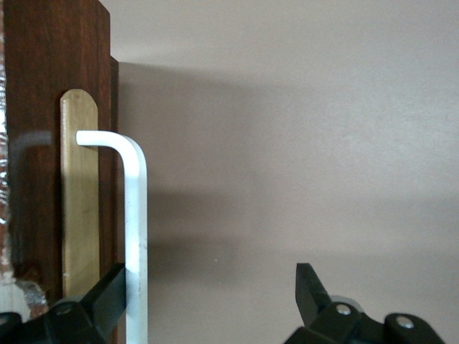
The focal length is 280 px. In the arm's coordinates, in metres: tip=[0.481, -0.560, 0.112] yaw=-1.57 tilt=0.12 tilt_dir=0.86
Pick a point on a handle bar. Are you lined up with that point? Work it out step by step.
Handle bar: at (136, 215)
Spot straight below the gripper: (233, 233)
Error right in the picture ~ -0.034 m
Error up in the picture ~ 0.044 m
Picture right, in the arm's axes = (cos(yaw), sin(yaw)) = (cos(-1.57), sin(-1.57)) = (0.001, -1.000)
Picture up, in the arm's axes = (-sin(yaw), cos(yaw)) = (1.000, 0.001)
Move = error right * picture right + error up * picture up = -0.034 * (0.001, -1.000) + 0.044 * (1.000, 0.001) = (0.044, 0.034) m
New position = tip + move = (0.481, -0.560) + (0.044, 0.034) = (0.525, -0.526) m
Length of the move = sqrt(0.044**2 + 0.034**2) = 0.056 m
Lined up (within 0.02 m)? 0.056 >= 0.02, so no
